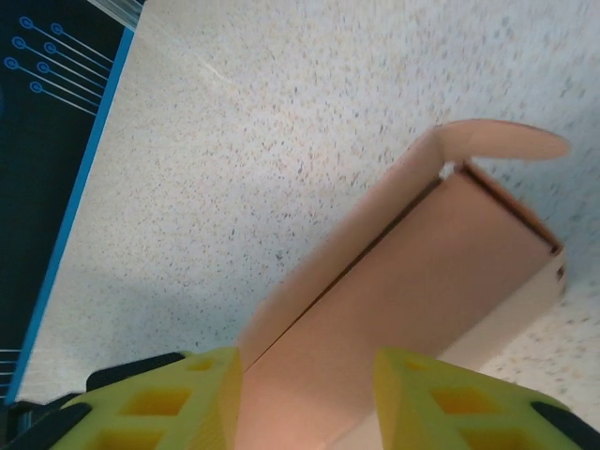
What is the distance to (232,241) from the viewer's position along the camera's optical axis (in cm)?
33.3

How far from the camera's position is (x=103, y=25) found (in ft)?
2.233

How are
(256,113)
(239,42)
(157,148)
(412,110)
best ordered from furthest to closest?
1. (157,148)
2. (239,42)
3. (256,113)
4. (412,110)

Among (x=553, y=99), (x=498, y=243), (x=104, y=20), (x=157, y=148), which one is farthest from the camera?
(x=104, y=20)

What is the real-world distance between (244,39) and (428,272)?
0.385 meters

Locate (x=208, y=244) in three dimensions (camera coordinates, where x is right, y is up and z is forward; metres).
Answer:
(-0.090, -0.015, 0.355)

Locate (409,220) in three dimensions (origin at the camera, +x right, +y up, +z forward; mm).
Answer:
(37, 3, 126)

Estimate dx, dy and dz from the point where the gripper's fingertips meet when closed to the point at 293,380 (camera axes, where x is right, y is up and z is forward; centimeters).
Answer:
(-0.4, -2.2, 4.3)

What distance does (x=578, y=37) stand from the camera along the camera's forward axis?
0.201 meters

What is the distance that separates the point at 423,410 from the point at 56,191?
740 mm

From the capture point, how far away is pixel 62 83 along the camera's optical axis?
2.088 ft

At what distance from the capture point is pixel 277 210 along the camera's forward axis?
0.309 metres

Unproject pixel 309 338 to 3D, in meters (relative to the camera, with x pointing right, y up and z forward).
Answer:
(0.003, -0.041, 0.135)

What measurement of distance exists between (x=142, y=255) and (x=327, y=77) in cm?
28.5

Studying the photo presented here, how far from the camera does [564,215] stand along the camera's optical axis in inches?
7.22

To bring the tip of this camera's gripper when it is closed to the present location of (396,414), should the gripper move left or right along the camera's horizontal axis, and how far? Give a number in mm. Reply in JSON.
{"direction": "right", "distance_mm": 18}

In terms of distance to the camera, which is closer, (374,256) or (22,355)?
(374,256)

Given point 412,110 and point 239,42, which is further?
point 239,42

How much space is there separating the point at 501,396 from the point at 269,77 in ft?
1.171

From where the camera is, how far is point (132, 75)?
598 millimetres

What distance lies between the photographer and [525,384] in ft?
0.573

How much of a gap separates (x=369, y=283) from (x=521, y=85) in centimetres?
17.0

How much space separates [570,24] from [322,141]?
0.555 feet

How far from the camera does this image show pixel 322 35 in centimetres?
33.3

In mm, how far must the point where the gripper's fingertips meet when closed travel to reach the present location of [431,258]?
57

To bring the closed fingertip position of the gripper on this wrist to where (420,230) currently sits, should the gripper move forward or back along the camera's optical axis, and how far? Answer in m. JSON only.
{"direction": "forward", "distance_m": 0.032}

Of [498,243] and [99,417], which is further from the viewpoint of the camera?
[498,243]
